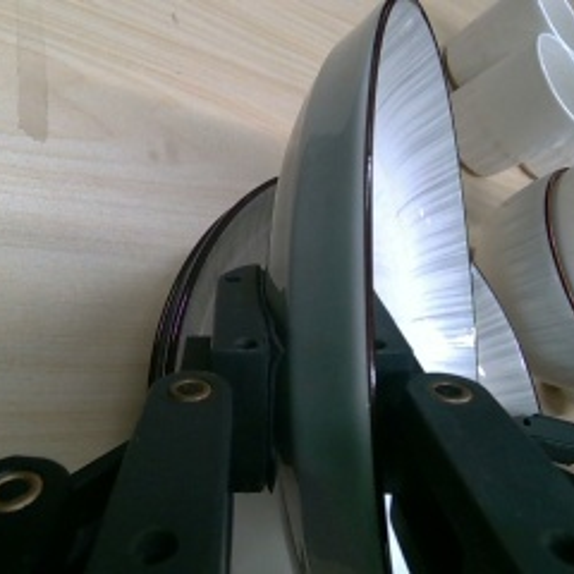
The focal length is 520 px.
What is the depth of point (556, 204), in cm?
23.8
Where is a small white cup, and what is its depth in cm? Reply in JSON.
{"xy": [522, 106], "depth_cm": 29.1}
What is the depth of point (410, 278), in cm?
20.5
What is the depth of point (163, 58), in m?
0.217
